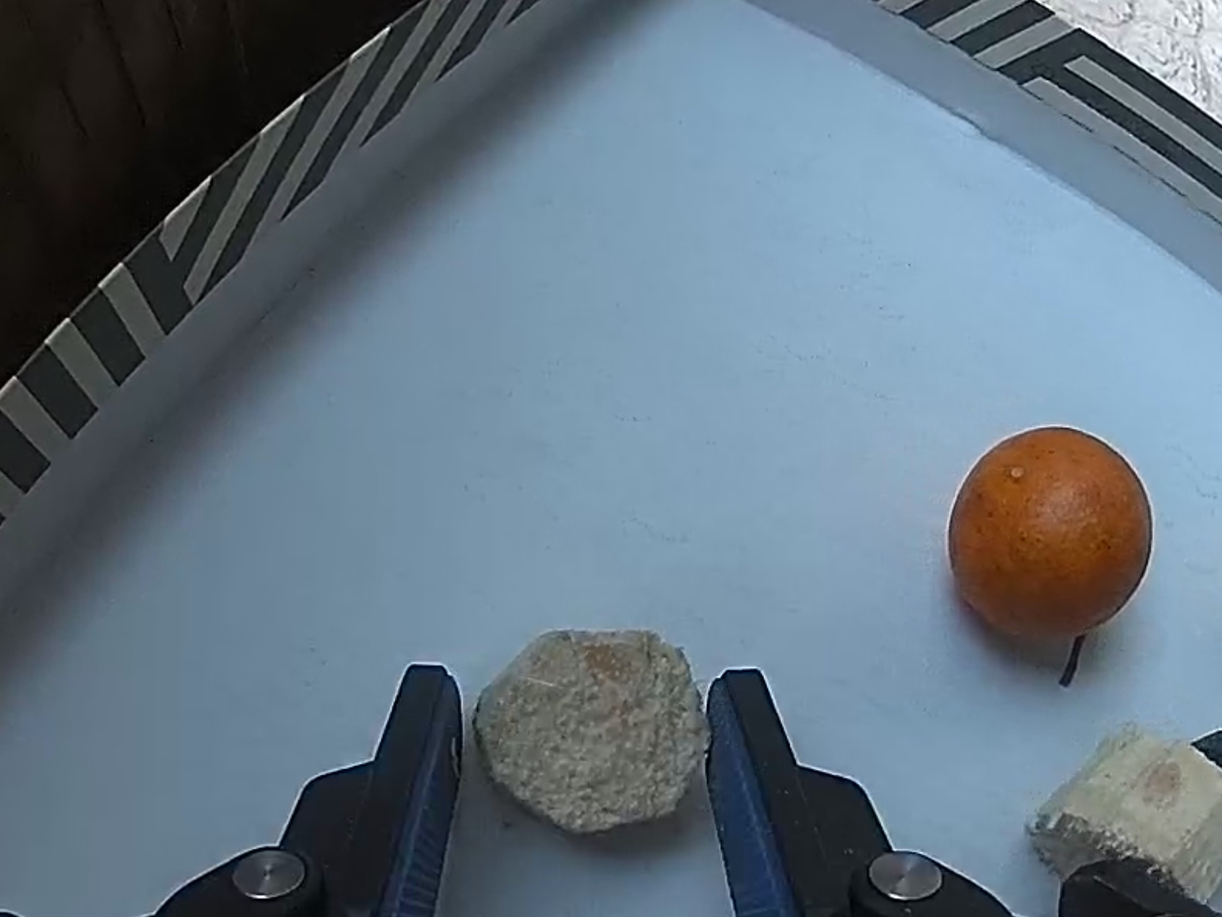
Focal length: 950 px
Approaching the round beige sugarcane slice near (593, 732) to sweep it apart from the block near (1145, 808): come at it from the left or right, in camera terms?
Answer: Right.
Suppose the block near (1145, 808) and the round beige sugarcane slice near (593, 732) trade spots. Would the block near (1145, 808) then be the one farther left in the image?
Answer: Yes.
